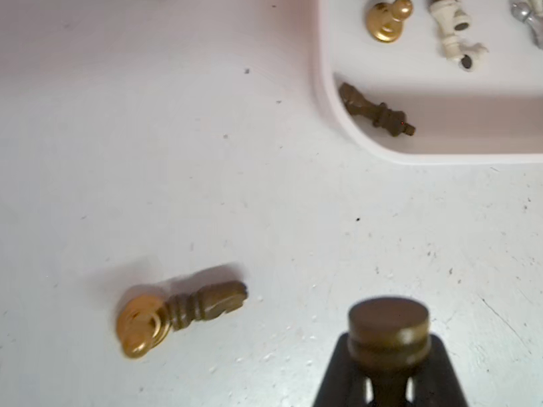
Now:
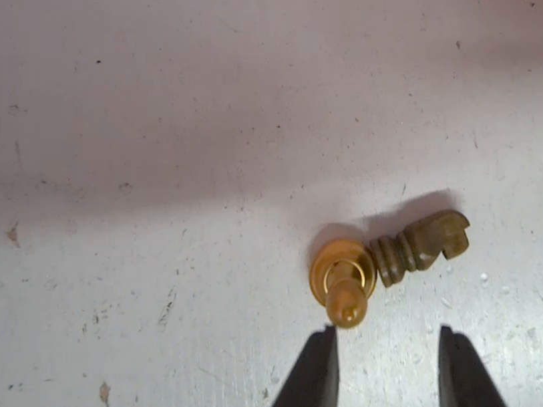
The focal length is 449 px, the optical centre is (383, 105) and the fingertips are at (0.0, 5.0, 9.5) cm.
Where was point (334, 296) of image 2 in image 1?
[128, 338]
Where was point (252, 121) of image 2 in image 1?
[60, 218]
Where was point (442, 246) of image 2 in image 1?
[225, 304]
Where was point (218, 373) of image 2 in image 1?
out of view
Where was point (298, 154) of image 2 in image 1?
[102, 236]
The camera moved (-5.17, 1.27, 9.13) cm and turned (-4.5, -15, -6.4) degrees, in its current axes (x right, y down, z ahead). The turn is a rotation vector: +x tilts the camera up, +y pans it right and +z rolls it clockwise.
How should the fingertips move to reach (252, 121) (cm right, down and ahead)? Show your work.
In image 1: (60, 218)
Lens distortion: small
With the camera's turn undone = (60, 218) rotated by (4.5, 15, 6.4) degrees = (209, 143)
Parallax in x = 209 - 252 = -43 px
Pixels from centre = 209 - 383 = -174 px
Depth = (focal length * move right - pixels from centre * move ahead) / parallax = (449 * (-5.17) - (-174) * 9.13) / (-43) = (-2321.33 - (-1588.62)) / (-43) = -732.71 / (-43) = 17.0 cm
Right of the camera = (x - centre x) * depth / focal length = (252 - 383) * 17.0 / 449 = -5.0 cm
Down from the camera = (y - centre y) * depth / focal length = (121 - 105) * 17.0 / 449 = 0.6 cm
Offset = (right, down, depth) - fingertips = (-5.0, 0.6, 17.0) - (0.0, 5.0, 9.5) = (-5.0, -4.4, 7.5) cm
Between the fingers? no
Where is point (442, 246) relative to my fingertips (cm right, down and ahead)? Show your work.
In image 1: (225, 304)
Lens distortion: small
With the camera's turn undone = (225, 304) rotated by (4.5, 15, 6.4) degrees = (334, 242)
Parallax in x = 334 - 442 = -108 px
Pixels from centre = 334 - 383 = -49 px
Depth = (focal length * move right - pixels from centre * move ahead) / parallax = (449 * (-5.17) - (-49) * 9.13) / (-108) = (-2321.33 - (-447.37)) / (-108) = -1873.96 / (-108) = 17.4 cm
Right of the camera ≈ 2.3 cm
Down from the camera ≈ 5.1 cm
Offset = (right, down, depth) - fingertips = (2.3, 5.1, 17.4) - (0.0, 5.0, 9.5) = (2.3, 0.1, 7.9) cm
Between the fingers? no
